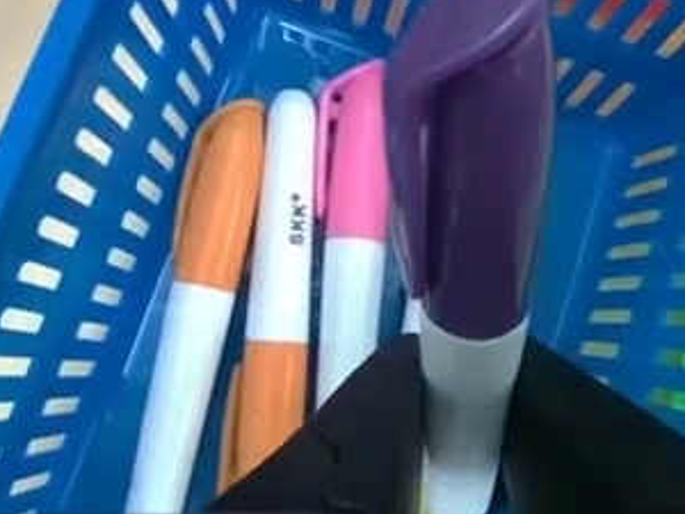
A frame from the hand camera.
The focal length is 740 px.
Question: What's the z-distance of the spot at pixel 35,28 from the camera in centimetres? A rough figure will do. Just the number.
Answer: 16

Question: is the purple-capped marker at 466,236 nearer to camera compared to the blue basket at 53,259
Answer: Yes.

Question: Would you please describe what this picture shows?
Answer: A black gripper holds a white marker with a purple cap above a blue plastic basket containing white markers with orange and pink caps.

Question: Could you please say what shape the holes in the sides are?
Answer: Small rounded rectangles

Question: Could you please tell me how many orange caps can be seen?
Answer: Two

